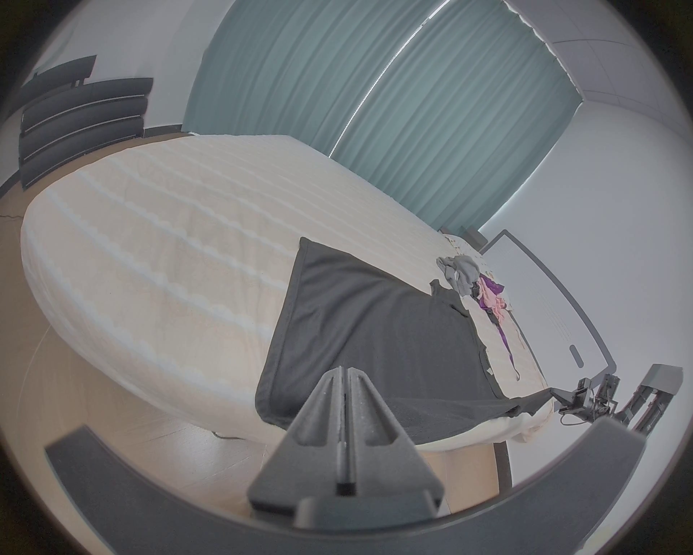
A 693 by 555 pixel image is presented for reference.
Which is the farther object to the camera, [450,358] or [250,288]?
[450,358]

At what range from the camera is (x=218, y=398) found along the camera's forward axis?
141mm

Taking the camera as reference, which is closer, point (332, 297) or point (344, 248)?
point (332, 297)

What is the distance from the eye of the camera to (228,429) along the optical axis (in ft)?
0.435

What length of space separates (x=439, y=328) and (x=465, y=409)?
0.193 m

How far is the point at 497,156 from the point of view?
1326 millimetres

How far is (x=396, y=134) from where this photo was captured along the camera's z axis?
4.419ft

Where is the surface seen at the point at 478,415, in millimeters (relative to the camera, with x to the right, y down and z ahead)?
(280, 290, 286)

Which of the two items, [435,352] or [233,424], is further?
[435,352]

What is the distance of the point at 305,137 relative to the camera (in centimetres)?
139.3

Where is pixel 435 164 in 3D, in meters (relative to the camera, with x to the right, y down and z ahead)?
(0.837, -1.054, 1.475)

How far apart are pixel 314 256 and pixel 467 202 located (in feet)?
6.710

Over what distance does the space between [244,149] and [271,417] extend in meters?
0.772

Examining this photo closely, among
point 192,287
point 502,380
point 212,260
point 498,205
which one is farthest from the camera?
point 498,205

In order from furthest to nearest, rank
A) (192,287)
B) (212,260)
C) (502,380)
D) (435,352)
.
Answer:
(502,380) > (435,352) > (212,260) > (192,287)

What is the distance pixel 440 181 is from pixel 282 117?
5.175 ft

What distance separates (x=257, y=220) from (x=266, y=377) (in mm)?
271

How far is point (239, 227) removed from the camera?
28.6 centimetres

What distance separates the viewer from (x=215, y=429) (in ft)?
0.416

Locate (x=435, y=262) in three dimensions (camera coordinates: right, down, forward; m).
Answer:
(0.401, -0.067, 0.788)

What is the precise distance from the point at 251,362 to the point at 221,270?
0.126m

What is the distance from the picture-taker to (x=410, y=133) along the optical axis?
1330mm

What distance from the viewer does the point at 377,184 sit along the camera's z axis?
1.628 m
